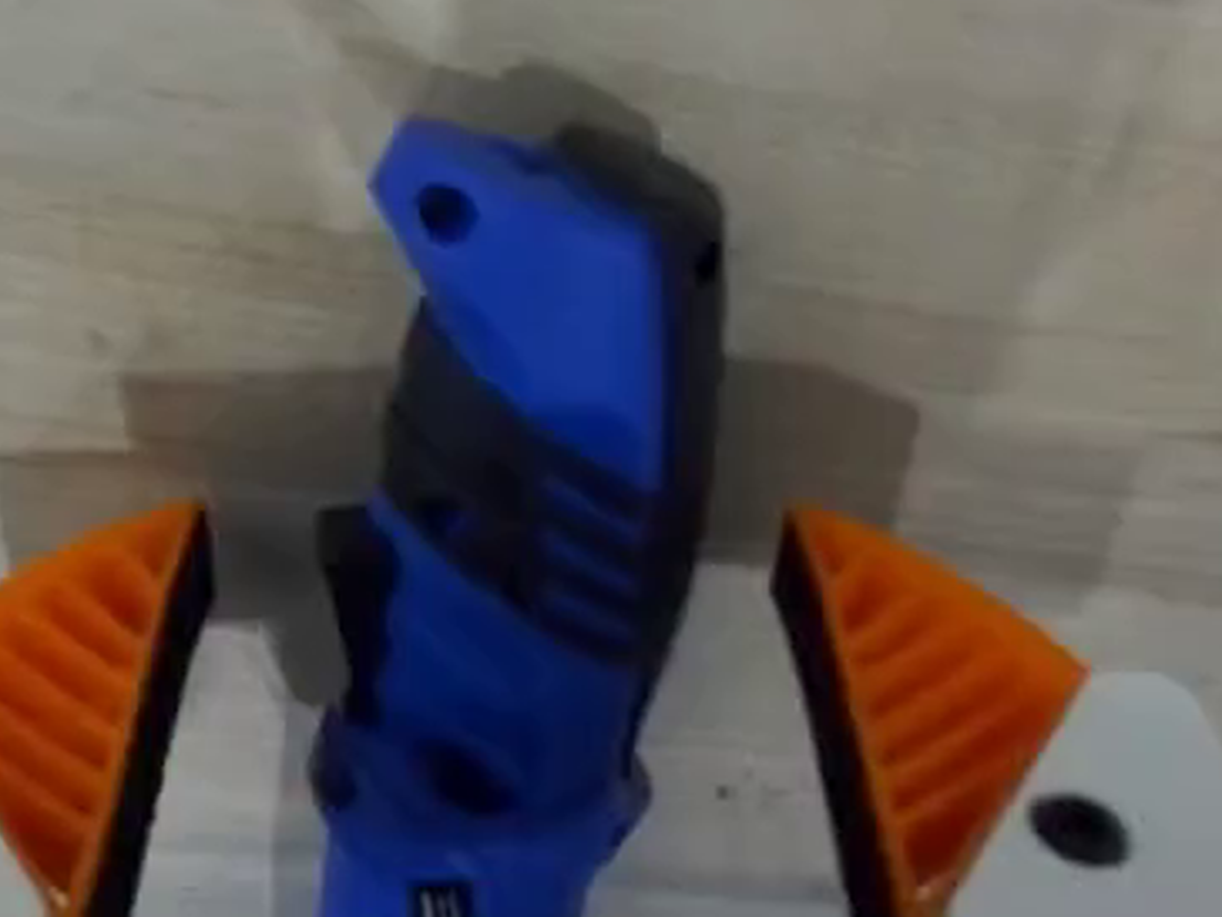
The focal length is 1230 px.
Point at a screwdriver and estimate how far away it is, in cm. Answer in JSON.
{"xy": [515, 559], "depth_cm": 17.3}
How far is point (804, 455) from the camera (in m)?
0.21
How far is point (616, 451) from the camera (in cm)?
16.6
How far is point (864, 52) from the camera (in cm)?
17.6
